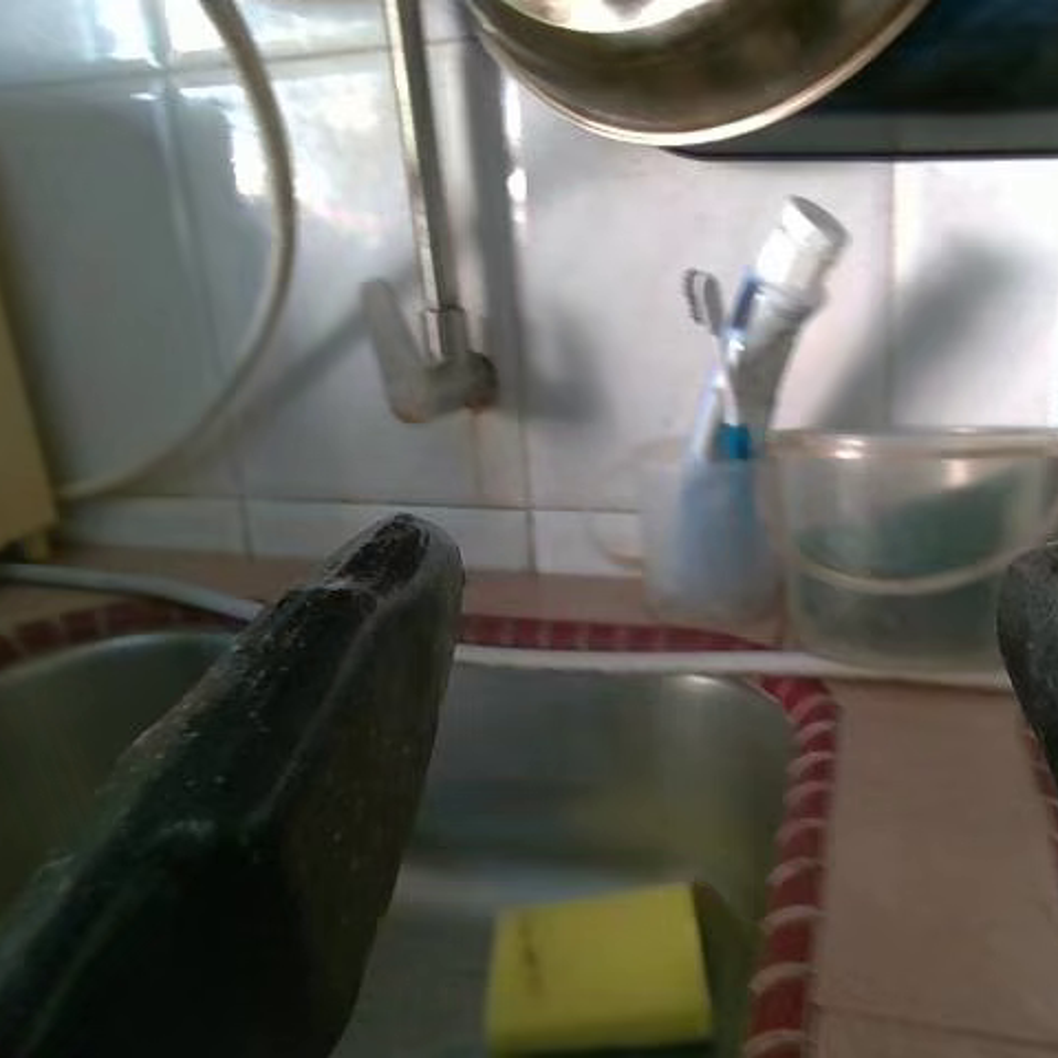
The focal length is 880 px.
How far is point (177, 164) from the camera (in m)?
0.49
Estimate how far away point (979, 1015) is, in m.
0.20
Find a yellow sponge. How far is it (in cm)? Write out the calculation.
Pixel: (602, 970)
Opposite edges: (490, 986), (702, 961)
Size in pixels = sqrt((702 - 490)^2 + (986 - 961)^2) = 213 px
Actual size ≈ 9.4 cm
Depth = focal length * actual size / size in pixels = 880 * 9.4 / 213 = 38.8 cm
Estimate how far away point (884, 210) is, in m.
0.41
